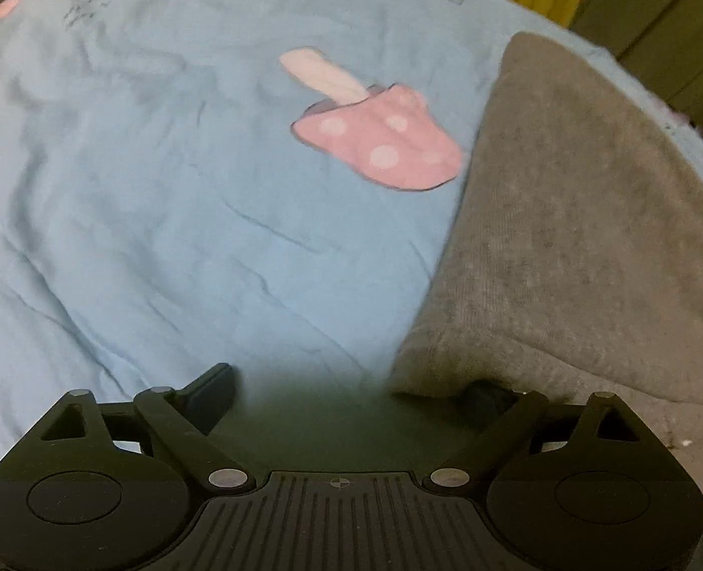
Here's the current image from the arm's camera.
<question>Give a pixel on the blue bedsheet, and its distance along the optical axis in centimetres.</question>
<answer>(161, 197), 19 cm</answer>
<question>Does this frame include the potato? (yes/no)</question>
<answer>no</answer>
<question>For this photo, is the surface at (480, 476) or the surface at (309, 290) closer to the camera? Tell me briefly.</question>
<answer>The surface at (480, 476), I think.</answer>
